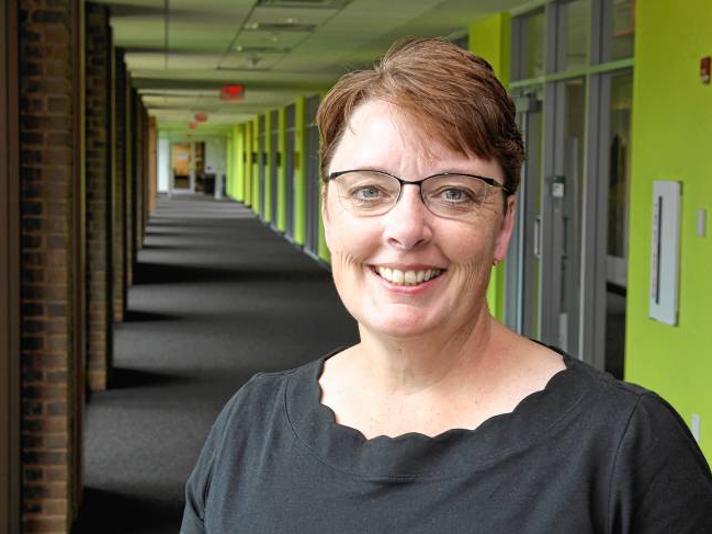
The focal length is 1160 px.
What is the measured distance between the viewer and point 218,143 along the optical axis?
53.8 m

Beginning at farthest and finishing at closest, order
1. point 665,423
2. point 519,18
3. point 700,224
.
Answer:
point 519,18
point 700,224
point 665,423

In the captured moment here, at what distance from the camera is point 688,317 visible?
18.3 ft

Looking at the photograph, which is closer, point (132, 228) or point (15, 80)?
point (15, 80)

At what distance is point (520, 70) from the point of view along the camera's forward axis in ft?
30.1

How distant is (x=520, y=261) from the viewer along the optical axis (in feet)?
30.0

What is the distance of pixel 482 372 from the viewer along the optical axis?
1476mm

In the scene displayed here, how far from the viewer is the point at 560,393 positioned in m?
1.42

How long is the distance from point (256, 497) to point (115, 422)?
629 centimetres

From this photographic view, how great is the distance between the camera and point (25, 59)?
4.91 meters

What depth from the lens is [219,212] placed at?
116 feet

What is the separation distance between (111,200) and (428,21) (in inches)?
120

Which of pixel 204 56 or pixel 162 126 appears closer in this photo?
pixel 204 56

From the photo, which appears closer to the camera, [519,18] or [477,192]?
[477,192]

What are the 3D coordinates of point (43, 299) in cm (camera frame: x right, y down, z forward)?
(-135, 14, 499)

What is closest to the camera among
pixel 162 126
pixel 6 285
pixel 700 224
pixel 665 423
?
pixel 665 423

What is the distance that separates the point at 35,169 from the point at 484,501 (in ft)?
12.9

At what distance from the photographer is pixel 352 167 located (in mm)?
1424

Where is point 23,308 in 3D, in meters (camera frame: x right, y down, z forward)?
(-1.42, 0.18, 4.95)

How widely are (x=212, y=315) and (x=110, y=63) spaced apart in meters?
4.14

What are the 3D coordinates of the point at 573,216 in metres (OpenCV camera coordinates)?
(1.51, -0.35, 8.02)

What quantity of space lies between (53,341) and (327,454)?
148 inches

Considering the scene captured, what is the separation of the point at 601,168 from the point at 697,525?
621 cm
